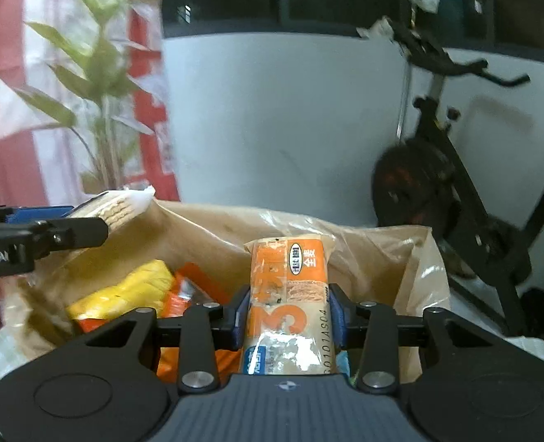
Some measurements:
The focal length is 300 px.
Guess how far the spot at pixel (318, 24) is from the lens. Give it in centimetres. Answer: 117.0 centimetres
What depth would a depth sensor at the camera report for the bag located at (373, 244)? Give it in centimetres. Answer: 22.9 centimetres
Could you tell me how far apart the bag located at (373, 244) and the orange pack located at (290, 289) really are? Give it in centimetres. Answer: 12.7 centimetres
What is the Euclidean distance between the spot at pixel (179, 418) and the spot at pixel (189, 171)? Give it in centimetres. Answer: 112.9 centimetres
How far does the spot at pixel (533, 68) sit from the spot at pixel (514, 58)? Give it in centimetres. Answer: 9.7 centimetres
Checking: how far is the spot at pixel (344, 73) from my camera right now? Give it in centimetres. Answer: 120.8 centimetres
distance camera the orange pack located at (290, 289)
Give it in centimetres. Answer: 12.4 centimetres
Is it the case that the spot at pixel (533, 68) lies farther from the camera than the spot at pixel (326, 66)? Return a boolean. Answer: false
